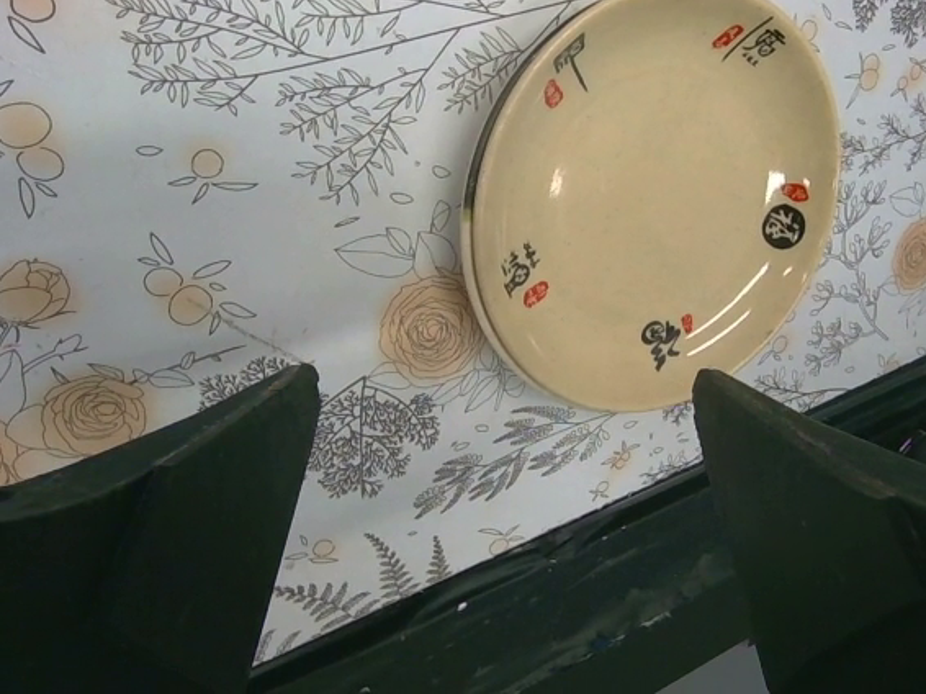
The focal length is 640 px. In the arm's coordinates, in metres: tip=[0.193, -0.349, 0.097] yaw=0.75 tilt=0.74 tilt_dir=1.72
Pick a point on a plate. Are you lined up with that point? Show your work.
Plate: pixel (648, 207)
Where the gripper would land if it went straight down: (401, 300)
Offset right in the image ≈ 0.095 m
Offset up in the image ≈ 0.027 m
Image right, in the arm's axes = (cos(yaw), sin(yaw)) = (cos(0.75), sin(0.75)) = (0.732, 0.682)
Image up, in the arm's axes = (-sin(yaw), cos(yaw)) = (-0.682, 0.732)
Move = offset right × image right + offset up × image up = 0.095 × (0.732, 0.682) + 0.027 × (-0.682, 0.732) = (0.051, 0.085) m
New position = tip + move = (0.193, -0.349) + (0.051, 0.085) = (0.244, -0.264) m
Length of the move = √(0.051² + 0.085²) = 0.099 m
Lined up (within 0.02 m)? 0.099 ≥ 0.02, so no
